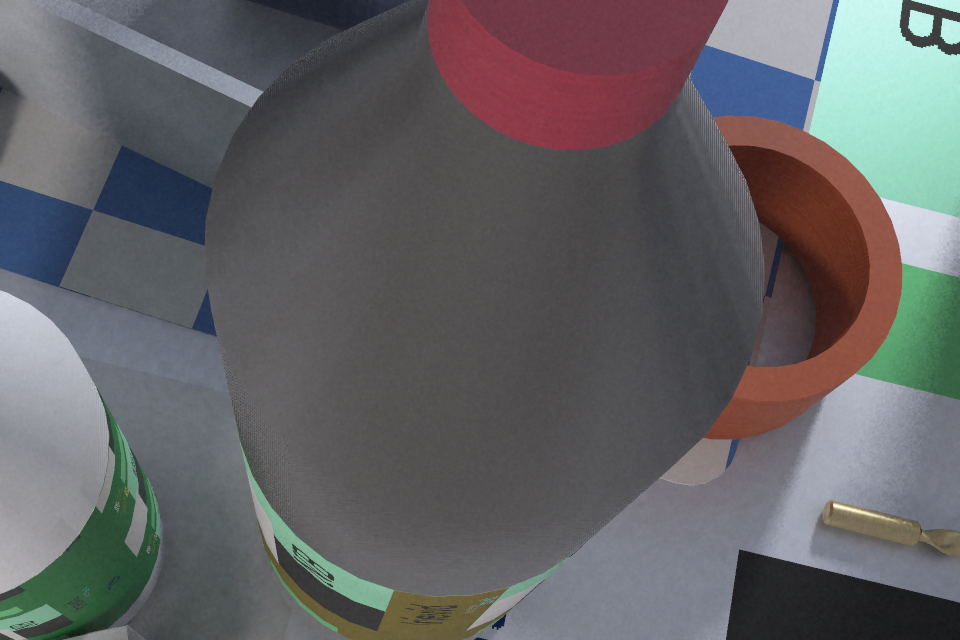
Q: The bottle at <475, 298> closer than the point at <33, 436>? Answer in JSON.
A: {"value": true}
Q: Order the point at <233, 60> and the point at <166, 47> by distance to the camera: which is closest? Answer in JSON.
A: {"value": "point at <166, 47>"}
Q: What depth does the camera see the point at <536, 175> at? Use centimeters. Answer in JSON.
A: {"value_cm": 14.6}
